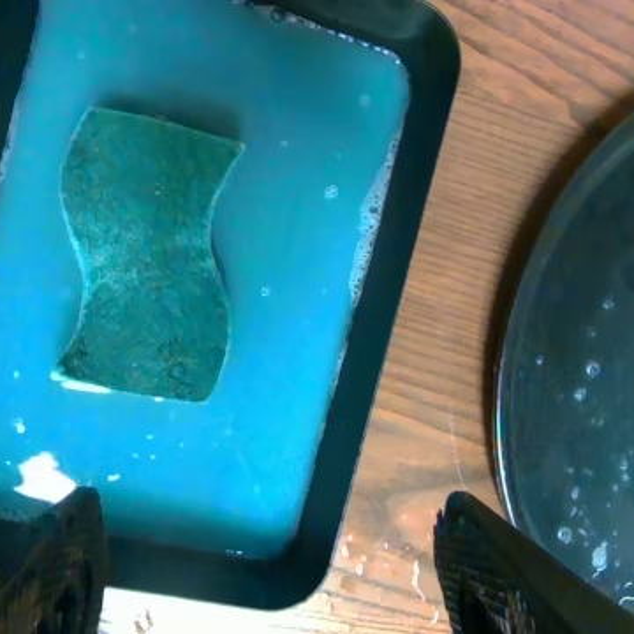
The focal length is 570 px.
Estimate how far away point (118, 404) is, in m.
0.26
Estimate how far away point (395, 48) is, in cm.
26.9
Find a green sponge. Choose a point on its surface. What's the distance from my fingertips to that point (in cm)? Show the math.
Where the fingertips would meet: pixel (267, 521), depth ~ 9.5 cm
Green sponge: pixel (150, 256), depth ~ 24.2 cm
Forward = object depth - fingertip depth = 24.2 - 9.5 = 14.7 cm
Right of the fingertips ~ -5.1 cm
Down from the fingertips ~ -6.0 cm
Straight-line distance = sqrt(forward**2 + right**2 + down**2) = sqrt(14.7**2 + (-5.1)**2 + (-6.0)**2) = 16.7 cm
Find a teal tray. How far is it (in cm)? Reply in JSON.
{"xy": [310, 405], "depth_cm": 28.2}
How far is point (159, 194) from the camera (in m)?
0.24
